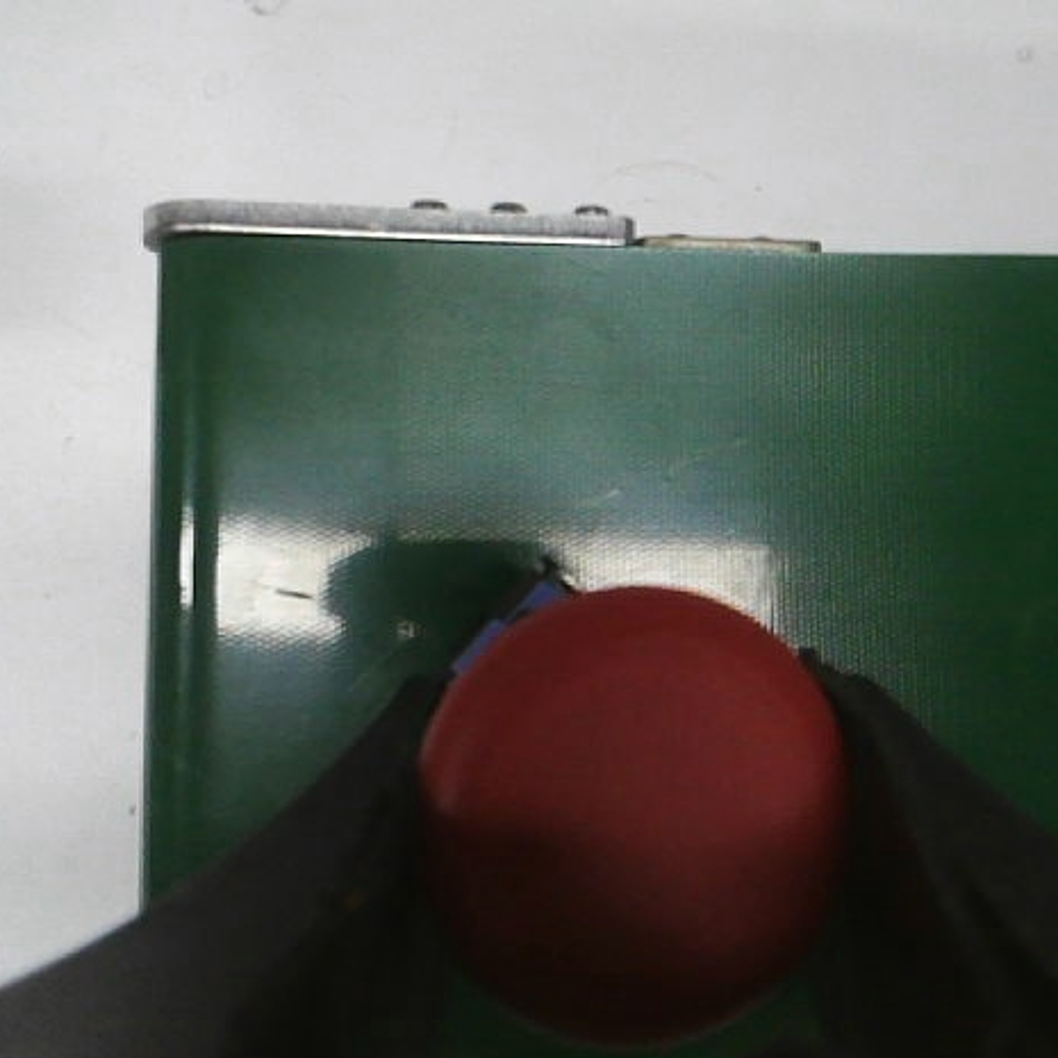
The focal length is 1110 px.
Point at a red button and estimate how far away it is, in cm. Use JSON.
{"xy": [638, 783], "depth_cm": 10.1}
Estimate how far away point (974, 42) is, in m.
0.277
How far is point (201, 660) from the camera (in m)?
0.177
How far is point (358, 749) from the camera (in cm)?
10.4
